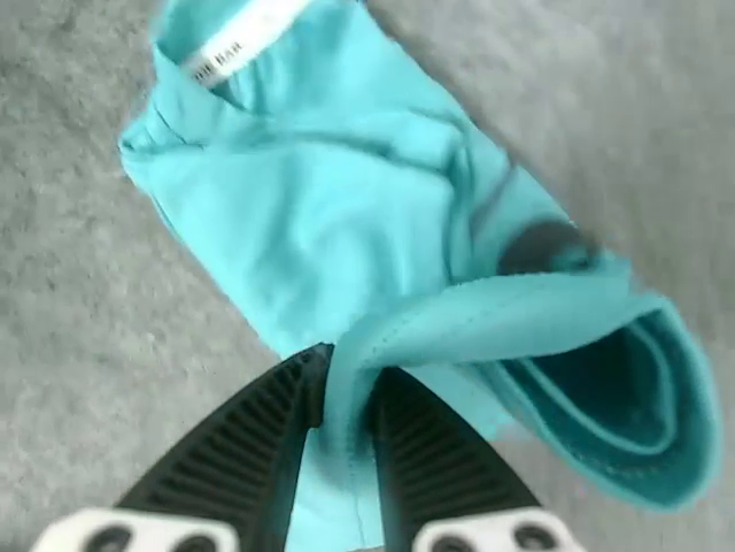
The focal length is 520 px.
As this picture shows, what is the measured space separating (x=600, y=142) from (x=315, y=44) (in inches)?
4.45

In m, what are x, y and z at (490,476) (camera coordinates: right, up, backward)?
(0.019, -0.034, -0.088)

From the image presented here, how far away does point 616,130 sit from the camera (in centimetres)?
19.9

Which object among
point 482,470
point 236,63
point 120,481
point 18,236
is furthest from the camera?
point 120,481

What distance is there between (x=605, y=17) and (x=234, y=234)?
15.4cm

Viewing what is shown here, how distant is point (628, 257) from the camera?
0.215m

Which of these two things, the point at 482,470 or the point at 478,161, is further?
the point at 478,161

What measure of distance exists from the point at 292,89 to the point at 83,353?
0.140 meters

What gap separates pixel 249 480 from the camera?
0.286 ft

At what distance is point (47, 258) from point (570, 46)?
21.6 centimetres

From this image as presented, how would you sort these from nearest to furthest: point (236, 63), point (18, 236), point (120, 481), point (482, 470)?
point (482, 470) → point (236, 63) → point (18, 236) → point (120, 481)

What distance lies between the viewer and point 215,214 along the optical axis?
0.182 meters

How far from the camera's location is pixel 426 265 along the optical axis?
0.190 metres

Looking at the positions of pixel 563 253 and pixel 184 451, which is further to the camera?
pixel 563 253

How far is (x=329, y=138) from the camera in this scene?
0.182 m

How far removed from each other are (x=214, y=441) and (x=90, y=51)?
15.9 cm

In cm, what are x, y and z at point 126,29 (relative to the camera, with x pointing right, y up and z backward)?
(-8.8, 8.7, -18.2)

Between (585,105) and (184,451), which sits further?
(585,105)

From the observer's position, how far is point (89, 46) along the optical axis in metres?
0.183

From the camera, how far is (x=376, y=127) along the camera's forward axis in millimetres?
181

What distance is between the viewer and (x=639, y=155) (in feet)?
0.665

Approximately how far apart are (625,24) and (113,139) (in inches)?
7.57

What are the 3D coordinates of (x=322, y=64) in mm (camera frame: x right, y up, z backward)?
(-20, 75, -185)
